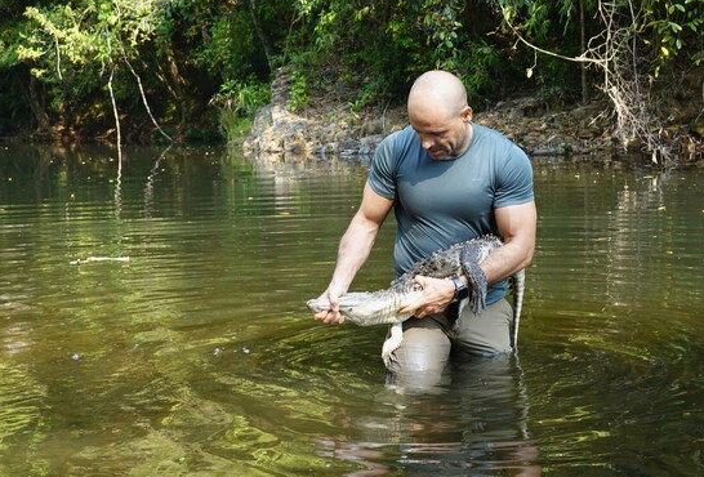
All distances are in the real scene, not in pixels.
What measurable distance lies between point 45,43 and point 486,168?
29.3 meters

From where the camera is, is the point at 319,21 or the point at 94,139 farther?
the point at 94,139

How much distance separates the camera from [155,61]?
35.0 meters

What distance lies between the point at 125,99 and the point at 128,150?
6.84 metres

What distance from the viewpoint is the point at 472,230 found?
225 inches

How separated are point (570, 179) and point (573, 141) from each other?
207 inches

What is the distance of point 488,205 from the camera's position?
18.5 feet

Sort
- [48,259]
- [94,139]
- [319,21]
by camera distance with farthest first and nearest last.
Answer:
[94,139] → [319,21] → [48,259]

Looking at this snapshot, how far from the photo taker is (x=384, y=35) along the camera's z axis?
25166 millimetres

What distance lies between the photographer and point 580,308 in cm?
791

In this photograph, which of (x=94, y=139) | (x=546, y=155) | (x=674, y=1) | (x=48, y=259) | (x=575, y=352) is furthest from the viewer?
(x=94, y=139)

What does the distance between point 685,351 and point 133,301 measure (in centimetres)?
413

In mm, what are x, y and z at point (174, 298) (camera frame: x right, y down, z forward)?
(-1353, 457, 8676)

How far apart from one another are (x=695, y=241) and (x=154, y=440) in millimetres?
6767

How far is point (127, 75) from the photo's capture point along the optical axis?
3536 centimetres

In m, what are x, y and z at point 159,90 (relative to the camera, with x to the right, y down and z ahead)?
(-6.28, -4.81, 36.98)

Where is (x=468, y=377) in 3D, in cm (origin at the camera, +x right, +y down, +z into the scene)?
(61, 73, 596)

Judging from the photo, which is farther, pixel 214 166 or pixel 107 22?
pixel 107 22

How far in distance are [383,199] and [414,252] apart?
32cm

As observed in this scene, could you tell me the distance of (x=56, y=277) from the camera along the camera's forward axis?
9.75 m

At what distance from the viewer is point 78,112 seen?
1555 inches

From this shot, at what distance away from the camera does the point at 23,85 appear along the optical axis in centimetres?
3982

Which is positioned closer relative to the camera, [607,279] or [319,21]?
[607,279]
